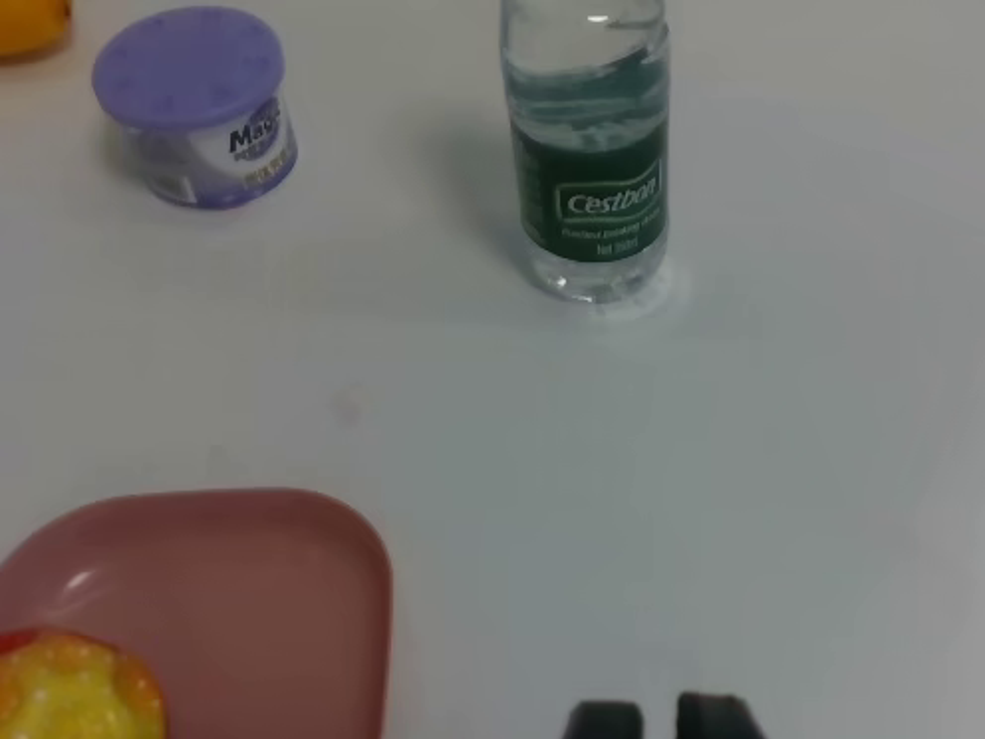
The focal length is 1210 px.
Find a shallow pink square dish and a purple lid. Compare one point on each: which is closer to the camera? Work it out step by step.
Shallow pink square dish: pixel (296, 596), depth ~ 39.8 cm
Purple lid: pixel (191, 98), depth ~ 46.4 cm
Comparison: 39.8 < 46.4
Closer: shallow pink square dish
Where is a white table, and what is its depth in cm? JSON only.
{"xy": [952, 495], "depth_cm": 42.9}
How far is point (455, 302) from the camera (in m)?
0.483
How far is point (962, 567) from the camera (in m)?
0.410
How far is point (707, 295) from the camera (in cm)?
49.0
